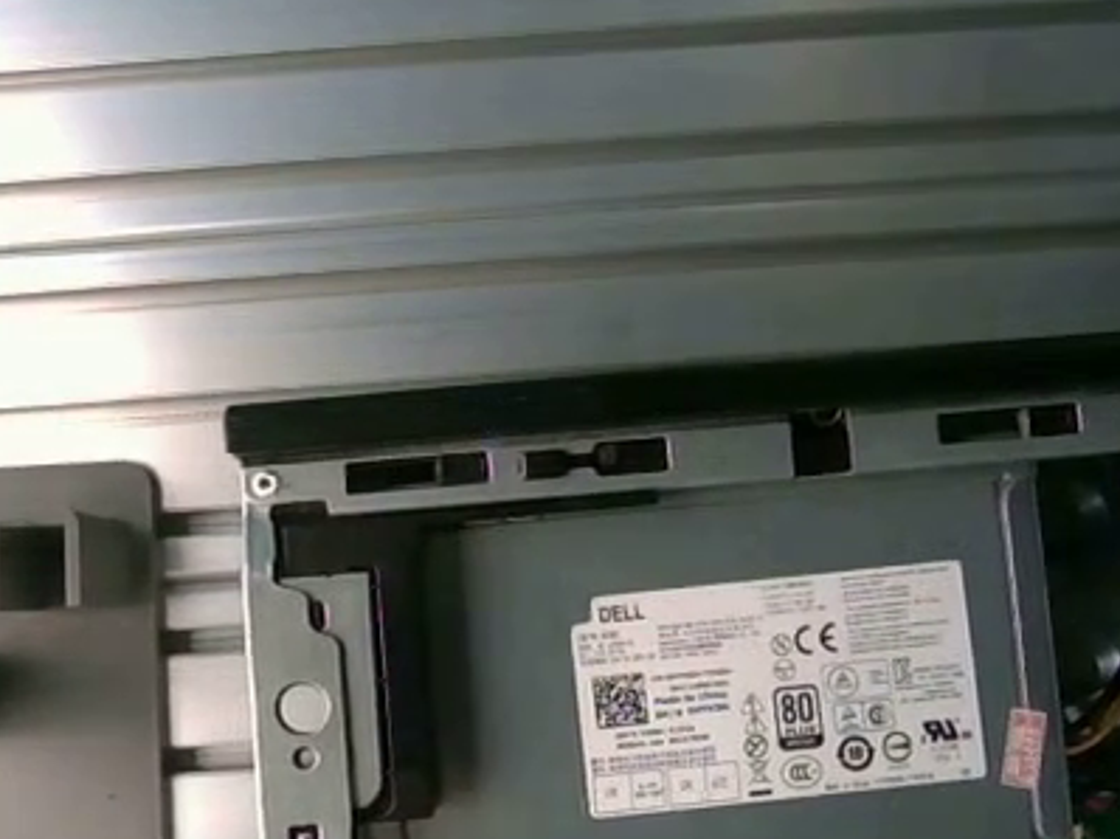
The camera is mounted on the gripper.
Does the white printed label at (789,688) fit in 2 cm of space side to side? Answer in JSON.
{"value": false}
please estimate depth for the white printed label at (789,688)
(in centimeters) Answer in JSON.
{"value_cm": 21.6}
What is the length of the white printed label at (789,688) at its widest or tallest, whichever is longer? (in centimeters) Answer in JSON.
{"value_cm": 7.7}
